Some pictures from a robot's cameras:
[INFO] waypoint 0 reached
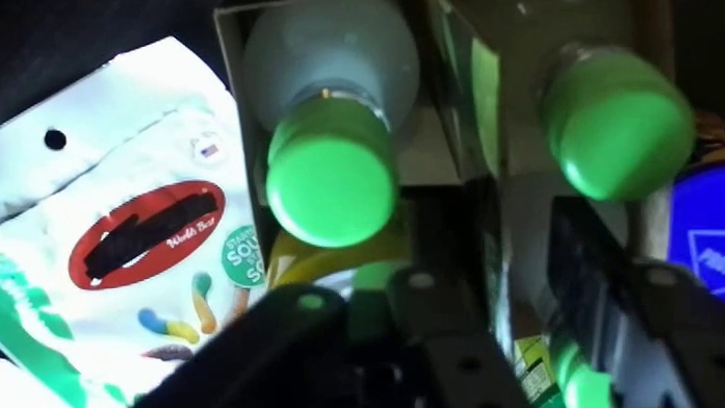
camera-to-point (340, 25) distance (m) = 0.17
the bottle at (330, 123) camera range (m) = 0.14
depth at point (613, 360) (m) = 0.14
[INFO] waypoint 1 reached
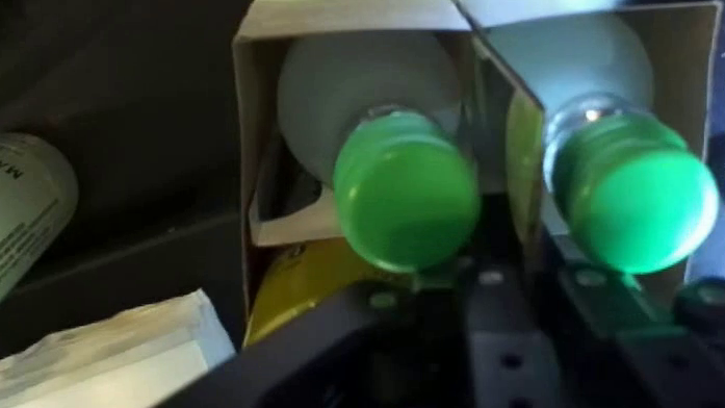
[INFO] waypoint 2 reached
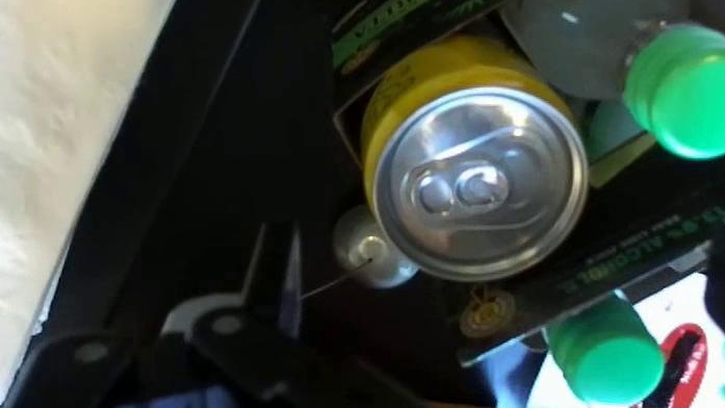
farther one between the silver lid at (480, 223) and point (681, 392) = point (681, 392)
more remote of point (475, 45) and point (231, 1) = point (231, 1)
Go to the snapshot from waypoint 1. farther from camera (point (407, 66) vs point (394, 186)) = point (407, 66)
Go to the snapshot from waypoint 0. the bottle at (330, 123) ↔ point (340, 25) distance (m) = 0.04
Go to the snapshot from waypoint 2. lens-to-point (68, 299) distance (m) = 0.32
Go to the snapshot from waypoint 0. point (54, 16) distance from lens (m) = 0.29
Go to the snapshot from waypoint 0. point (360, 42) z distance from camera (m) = 0.17
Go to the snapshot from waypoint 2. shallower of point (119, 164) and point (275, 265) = point (275, 265)
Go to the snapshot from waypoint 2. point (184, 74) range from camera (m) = 0.28
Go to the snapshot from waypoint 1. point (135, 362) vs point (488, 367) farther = point (135, 362)
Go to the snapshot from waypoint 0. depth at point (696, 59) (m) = 0.31
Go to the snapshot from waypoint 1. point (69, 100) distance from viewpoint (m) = 0.31
